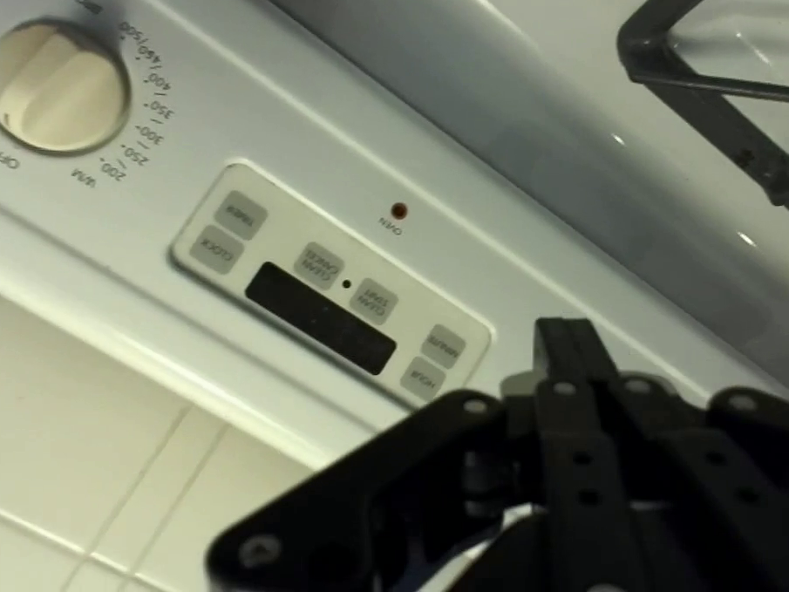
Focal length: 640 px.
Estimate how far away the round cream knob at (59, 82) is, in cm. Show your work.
Actual size ≈ 5.0 cm
Endpoints: (18, 141), (92, 36)
Size in the image = √((92 − 18)² + (141 − 36)²) = 128 px
Depth = focal length × actual size ÷ size in the image = 640 × 5.0 ÷ 128 = 25.0 cm
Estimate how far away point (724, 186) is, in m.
0.40
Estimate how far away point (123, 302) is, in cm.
26.7
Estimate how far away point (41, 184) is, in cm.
25.6
